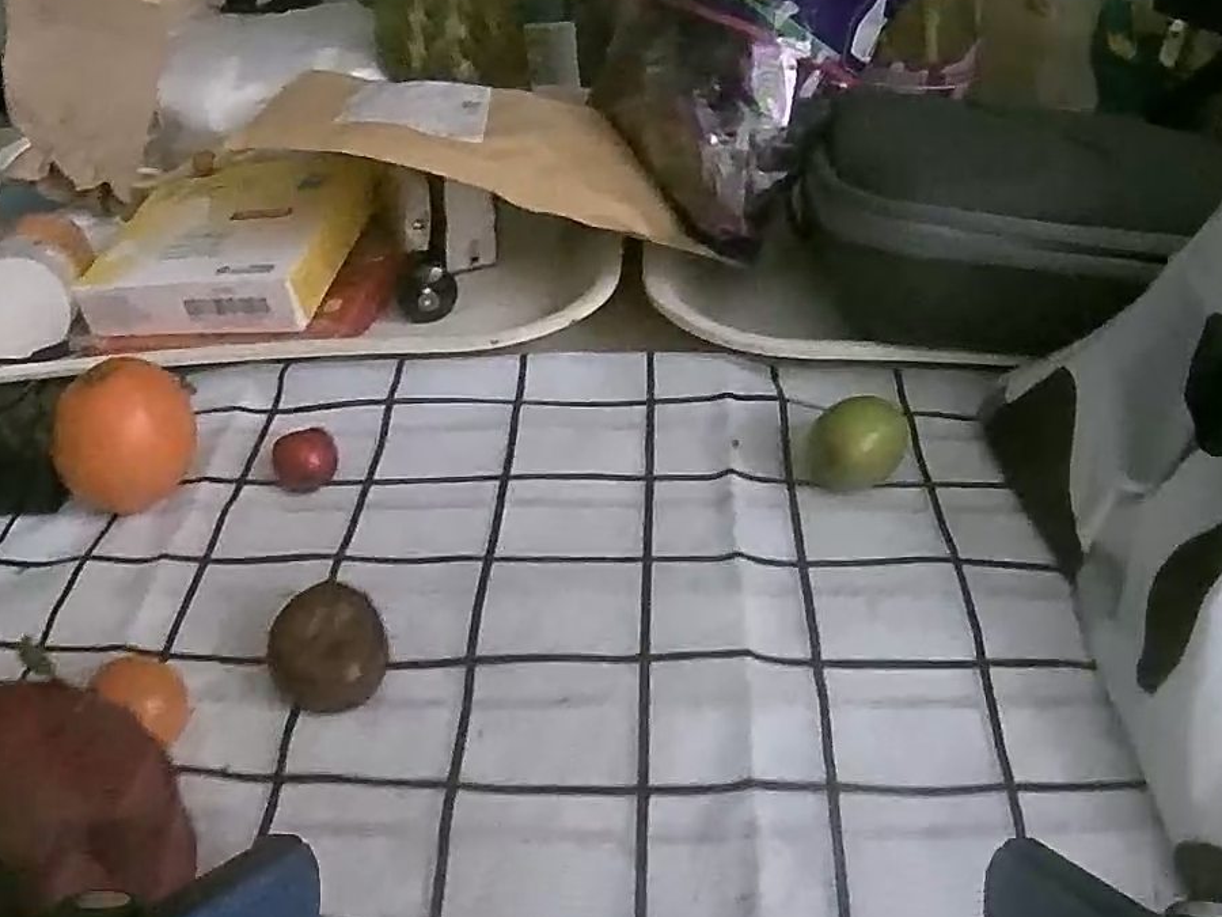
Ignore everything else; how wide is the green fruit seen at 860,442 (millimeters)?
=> roughly 31 millimeters
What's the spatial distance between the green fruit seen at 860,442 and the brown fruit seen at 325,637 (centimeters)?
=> roughly 16.7 centimeters
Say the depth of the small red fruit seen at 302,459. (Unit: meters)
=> roughly 0.313 meters
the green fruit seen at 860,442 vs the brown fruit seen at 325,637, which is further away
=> the green fruit
